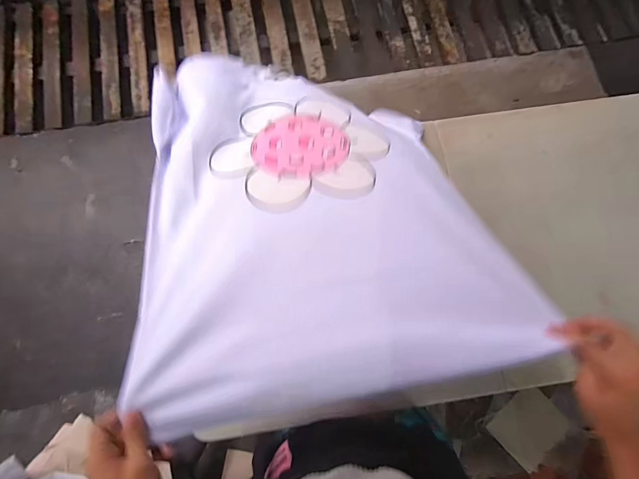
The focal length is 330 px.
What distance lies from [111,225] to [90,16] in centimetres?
116.8

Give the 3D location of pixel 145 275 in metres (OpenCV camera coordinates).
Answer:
(-0.256, 0.054, 0.478)

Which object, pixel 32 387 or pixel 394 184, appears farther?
pixel 32 387

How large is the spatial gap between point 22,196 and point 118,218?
0.450 metres

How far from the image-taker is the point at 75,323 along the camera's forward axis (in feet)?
4.303

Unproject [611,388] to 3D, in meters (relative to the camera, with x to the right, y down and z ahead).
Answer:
(0.294, 0.152, 0.341)

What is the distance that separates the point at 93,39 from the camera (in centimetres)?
172.4

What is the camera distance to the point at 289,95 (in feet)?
2.361

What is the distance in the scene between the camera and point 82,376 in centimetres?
128.7

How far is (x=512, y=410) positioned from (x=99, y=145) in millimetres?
2119

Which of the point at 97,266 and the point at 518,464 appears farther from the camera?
the point at 97,266

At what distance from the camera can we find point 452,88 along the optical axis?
5.934 feet

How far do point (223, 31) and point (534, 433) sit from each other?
2.287m

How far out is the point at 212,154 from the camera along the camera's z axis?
1.956ft

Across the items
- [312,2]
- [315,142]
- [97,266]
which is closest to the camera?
[315,142]

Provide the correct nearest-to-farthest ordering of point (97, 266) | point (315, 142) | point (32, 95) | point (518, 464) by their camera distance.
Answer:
point (315, 142) → point (518, 464) → point (97, 266) → point (32, 95)

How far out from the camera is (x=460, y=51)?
1850mm

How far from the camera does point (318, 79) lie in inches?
68.24

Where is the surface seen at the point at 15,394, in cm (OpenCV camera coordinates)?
(-123.1, 62.9, 127.2)

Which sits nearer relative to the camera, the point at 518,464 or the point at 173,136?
the point at 173,136

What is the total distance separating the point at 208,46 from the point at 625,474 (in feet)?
6.798

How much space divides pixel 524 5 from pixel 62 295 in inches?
107.25

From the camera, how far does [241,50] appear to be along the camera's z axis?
1769 mm
